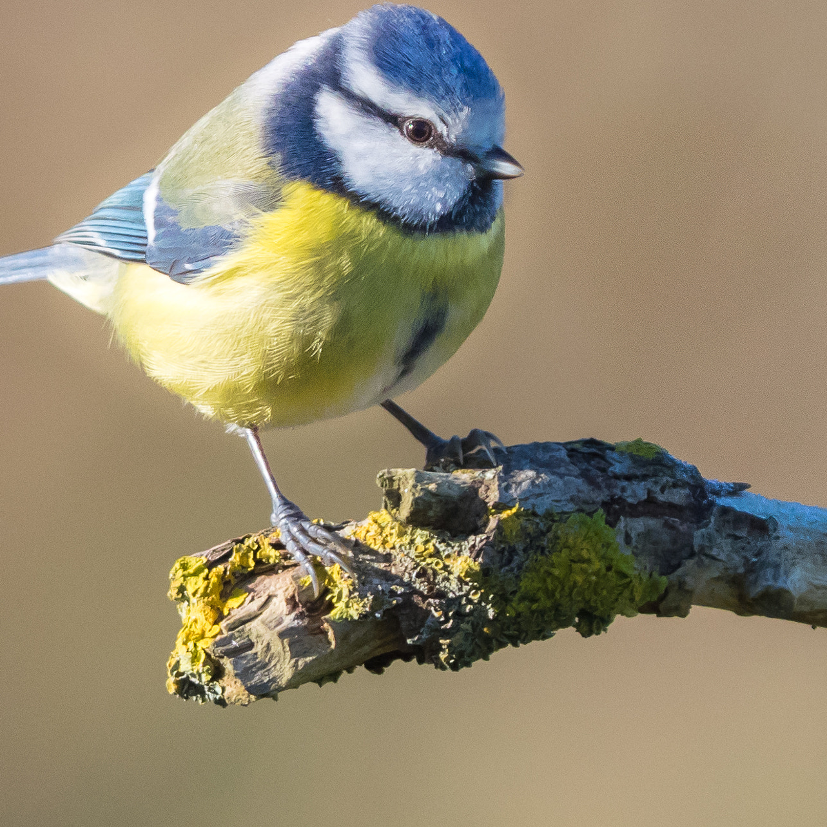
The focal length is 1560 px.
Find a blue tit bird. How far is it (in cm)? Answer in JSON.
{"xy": [303, 242], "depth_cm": 21.3}
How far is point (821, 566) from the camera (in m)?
0.200
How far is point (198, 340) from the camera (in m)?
0.222
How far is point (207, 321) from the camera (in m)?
0.221
